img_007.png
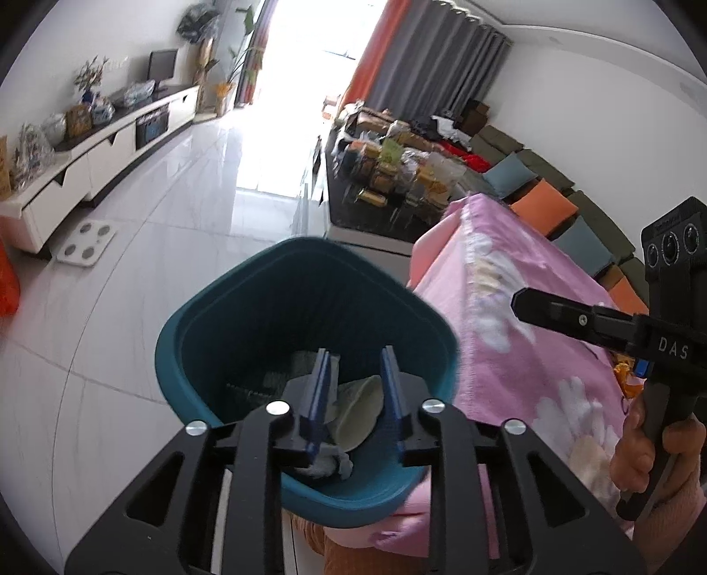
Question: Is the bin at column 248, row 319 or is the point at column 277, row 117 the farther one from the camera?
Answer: The point at column 277, row 117.

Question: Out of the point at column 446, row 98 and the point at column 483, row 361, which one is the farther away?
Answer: The point at column 446, row 98.

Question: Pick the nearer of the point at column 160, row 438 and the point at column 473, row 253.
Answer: The point at column 473, row 253.

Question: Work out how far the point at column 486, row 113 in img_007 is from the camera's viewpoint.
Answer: 2.724 m.

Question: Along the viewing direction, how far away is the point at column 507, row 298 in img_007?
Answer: 0.203 m.

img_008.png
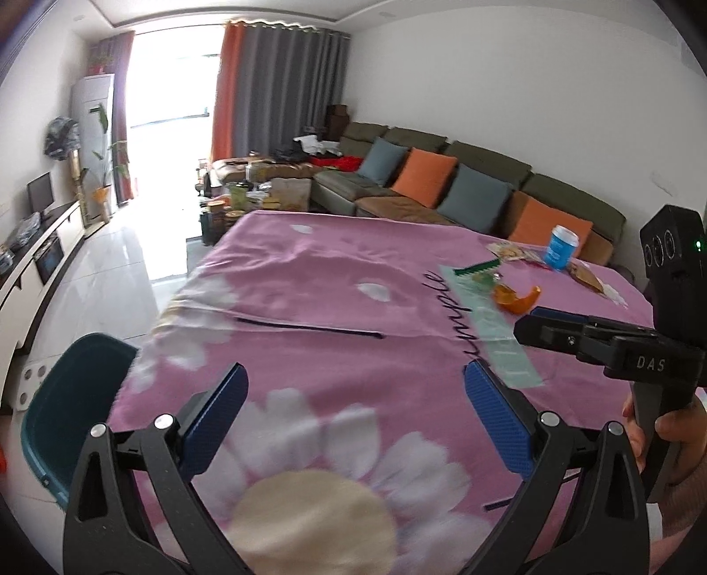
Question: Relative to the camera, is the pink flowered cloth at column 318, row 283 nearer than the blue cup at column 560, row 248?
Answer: Yes.

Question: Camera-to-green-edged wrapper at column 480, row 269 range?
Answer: 0.293 m.

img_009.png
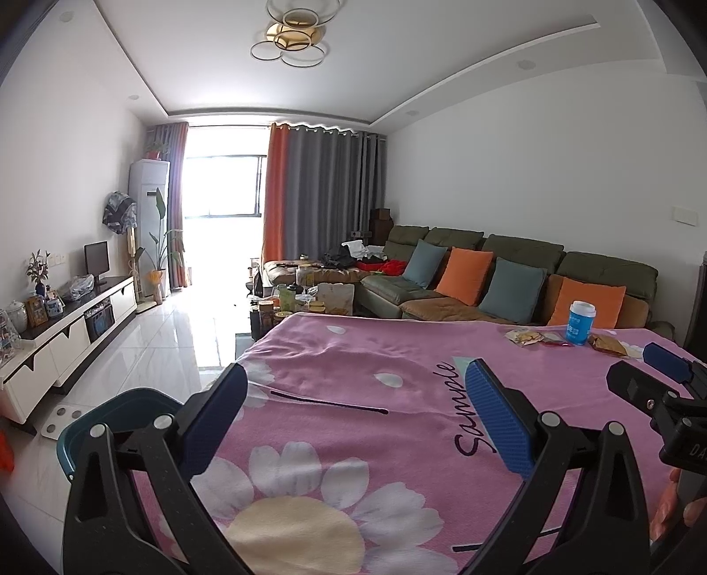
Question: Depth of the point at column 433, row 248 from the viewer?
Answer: 2.338 m.

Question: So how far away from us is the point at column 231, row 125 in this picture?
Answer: 3.101 m.

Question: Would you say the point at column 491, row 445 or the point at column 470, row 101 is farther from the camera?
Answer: The point at column 470, row 101.

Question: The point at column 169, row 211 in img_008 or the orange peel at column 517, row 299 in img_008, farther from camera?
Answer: The point at column 169, row 211 in img_008.

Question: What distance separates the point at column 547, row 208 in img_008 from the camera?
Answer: 1.184 m.

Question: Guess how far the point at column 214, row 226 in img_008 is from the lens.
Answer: 0.963 m.

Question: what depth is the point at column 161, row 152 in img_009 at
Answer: 2.541 m.

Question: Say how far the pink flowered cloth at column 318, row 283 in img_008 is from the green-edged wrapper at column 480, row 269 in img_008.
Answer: 0.184 m.

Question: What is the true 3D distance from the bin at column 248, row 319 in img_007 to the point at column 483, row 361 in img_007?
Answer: 0.187 m.

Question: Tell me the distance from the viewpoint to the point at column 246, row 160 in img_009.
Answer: 3.387 m.

